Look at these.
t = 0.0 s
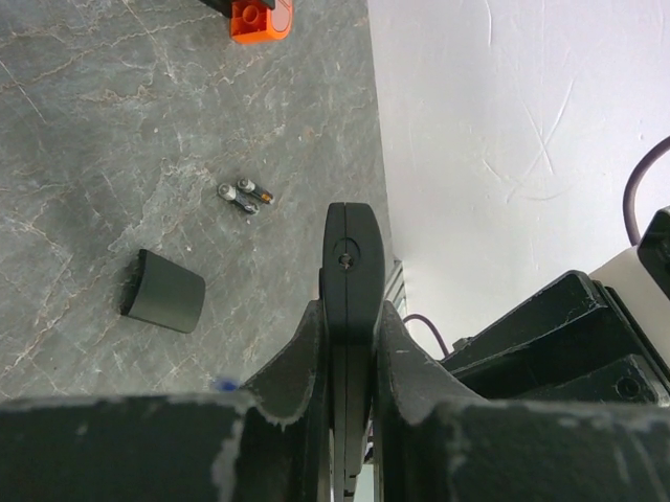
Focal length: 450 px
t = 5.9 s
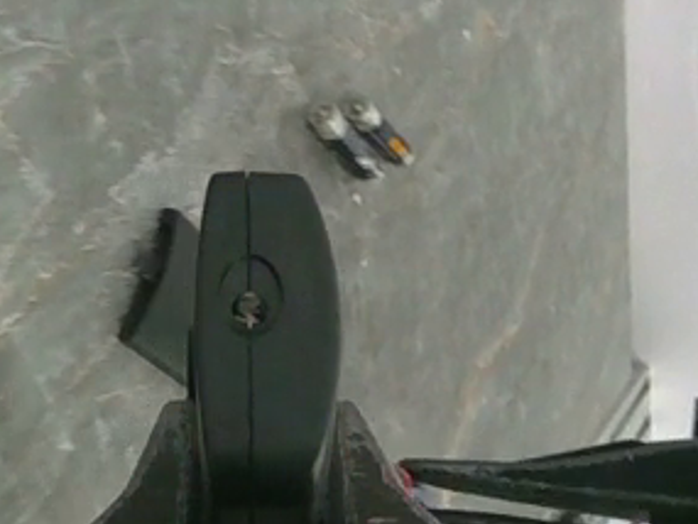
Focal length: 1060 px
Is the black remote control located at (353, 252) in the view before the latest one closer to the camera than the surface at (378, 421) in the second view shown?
yep

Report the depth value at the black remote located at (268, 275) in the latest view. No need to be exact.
4 inches

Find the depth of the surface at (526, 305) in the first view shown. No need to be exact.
8 inches

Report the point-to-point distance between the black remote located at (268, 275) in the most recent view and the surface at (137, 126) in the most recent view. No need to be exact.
7 inches

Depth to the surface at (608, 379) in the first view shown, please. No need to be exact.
7 inches

